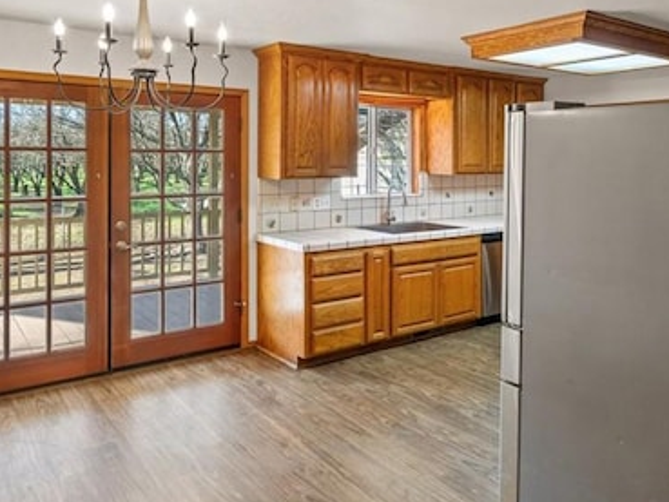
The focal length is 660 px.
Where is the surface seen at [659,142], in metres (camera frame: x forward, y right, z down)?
(2.01, 0.96, -0.32)

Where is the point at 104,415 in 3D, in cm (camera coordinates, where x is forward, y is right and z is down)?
(352, -126, 91)

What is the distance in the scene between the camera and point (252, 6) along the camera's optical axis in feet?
11.3

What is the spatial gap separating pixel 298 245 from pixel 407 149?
6.92ft

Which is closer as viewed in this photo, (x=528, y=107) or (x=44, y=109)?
(x=528, y=107)

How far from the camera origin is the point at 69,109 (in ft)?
12.8

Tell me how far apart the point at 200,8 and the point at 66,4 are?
0.68 meters

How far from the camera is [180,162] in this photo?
4.41m

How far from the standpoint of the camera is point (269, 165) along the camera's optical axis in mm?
4680

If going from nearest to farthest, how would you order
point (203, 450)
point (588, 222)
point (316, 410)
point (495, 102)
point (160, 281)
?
point (588, 222) → point (203, 450) → point (316, 410) → point (160, 281) → point (495, 102)

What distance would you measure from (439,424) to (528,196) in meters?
1.58

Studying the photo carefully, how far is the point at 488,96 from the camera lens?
5999mm

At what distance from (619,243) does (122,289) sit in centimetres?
309

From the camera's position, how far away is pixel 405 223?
5.85 metres

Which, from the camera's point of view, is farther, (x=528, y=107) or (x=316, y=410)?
(x=316, y=410)

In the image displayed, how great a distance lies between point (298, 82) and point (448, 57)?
4.27 ft

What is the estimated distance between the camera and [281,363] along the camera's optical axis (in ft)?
14.9

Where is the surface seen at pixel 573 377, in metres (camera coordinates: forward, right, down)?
(2.28, 0.82, 0.43)

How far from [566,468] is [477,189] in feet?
14.7

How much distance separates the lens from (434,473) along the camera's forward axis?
2947mm

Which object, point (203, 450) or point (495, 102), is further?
point (495, 102)

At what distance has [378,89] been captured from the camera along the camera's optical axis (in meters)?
5.12

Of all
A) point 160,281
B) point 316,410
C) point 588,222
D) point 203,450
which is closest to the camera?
point 588,222
